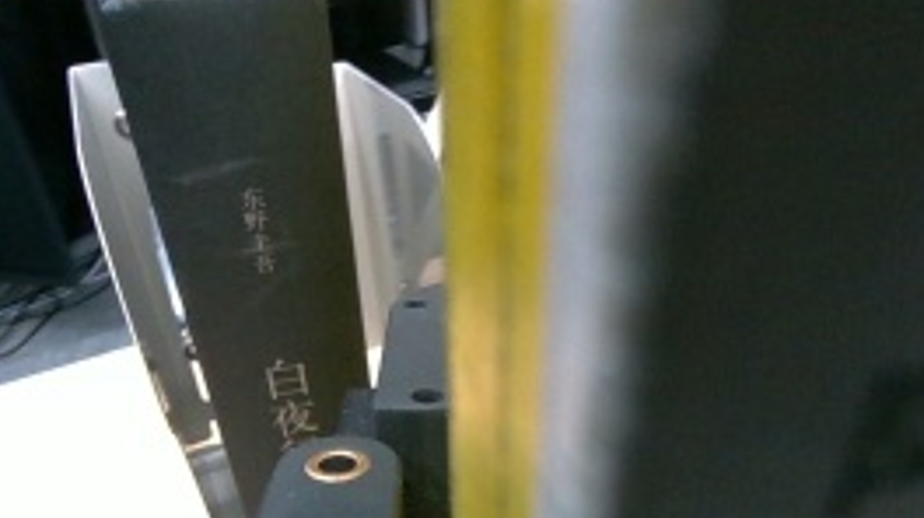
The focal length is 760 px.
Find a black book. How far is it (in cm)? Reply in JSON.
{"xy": [215, 26], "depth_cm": 13.5}
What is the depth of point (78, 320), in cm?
170.9
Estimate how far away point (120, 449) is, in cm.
35.6
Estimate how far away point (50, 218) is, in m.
1.518
